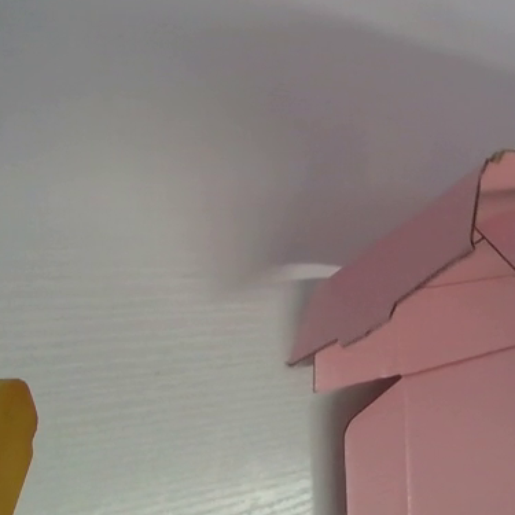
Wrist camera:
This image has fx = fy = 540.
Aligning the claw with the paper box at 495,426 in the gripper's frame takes 11.0 centimetres right and 16.2 centimetres down.
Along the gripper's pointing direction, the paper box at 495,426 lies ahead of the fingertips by 14.1 centimetres.
